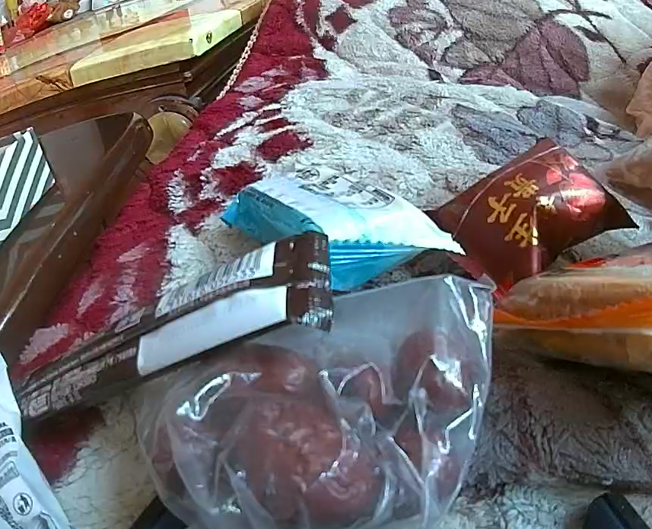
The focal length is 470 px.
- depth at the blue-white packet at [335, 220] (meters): 0.130
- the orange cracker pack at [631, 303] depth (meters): 0.079
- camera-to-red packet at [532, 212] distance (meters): 0.130
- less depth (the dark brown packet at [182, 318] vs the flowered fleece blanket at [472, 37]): dark brown packet
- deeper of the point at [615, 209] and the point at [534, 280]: point at [615, 209]
